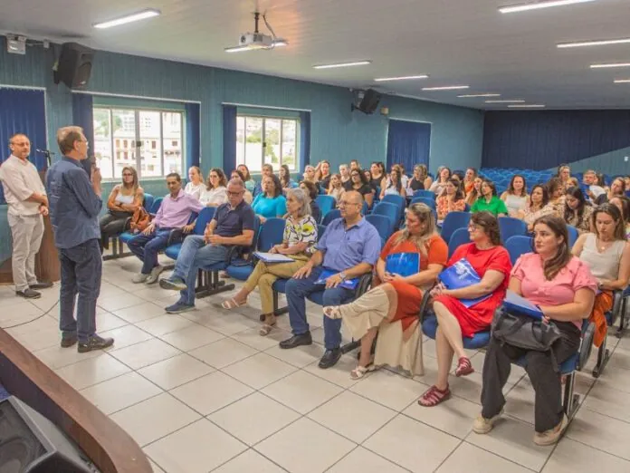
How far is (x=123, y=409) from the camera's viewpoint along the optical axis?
9.64 ft

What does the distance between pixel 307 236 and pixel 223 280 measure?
1.61m

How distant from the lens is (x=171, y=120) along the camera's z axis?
8430 mm

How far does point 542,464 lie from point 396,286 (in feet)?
4.11

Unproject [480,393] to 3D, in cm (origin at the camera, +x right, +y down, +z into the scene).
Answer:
(106, 101, 322)

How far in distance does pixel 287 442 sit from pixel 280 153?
8.29 meters

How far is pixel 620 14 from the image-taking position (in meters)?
4.60

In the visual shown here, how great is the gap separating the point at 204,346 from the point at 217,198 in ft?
9.15

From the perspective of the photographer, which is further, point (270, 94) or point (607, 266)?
point (270, 94)

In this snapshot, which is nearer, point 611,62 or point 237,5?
point 237,5

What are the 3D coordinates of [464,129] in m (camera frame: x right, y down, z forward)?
(5.06, -3.63, 17.02)

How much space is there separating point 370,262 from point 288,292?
665 mm

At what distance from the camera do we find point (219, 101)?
8711mm

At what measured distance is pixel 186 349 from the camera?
3.80 m

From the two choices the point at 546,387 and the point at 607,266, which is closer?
the point at 546,387

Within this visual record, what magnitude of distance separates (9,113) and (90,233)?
12.8 feet

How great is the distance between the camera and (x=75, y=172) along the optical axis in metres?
3.34

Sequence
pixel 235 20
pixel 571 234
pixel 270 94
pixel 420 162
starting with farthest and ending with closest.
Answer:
pixel 420 162 → pixel 270 94 → pixel 235 20 → pixel 571 234

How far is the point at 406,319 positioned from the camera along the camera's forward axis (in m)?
3.27

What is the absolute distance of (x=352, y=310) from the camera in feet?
10.7

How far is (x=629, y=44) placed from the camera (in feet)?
19.6

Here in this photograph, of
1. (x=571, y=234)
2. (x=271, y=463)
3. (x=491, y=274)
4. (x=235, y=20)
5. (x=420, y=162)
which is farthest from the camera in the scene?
(x=420, y=162)

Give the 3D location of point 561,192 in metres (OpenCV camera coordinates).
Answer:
(2.85, -0.51, 5.82)
